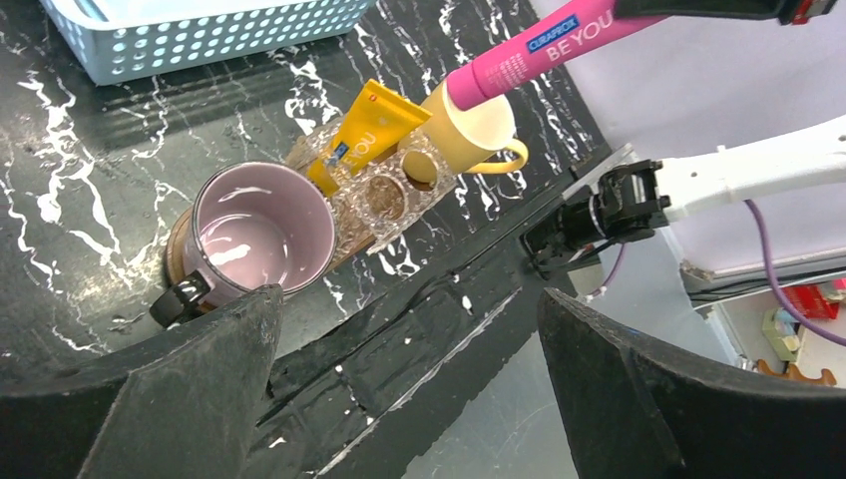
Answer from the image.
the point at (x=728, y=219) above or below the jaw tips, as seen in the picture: above
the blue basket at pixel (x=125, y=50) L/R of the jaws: left
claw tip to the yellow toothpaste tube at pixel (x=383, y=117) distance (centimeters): 17
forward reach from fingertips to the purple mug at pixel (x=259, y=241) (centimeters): 13
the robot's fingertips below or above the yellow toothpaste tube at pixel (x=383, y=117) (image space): below
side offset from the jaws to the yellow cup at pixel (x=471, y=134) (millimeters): right: 50
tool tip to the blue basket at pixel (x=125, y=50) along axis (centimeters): 22
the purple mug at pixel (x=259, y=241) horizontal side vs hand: left
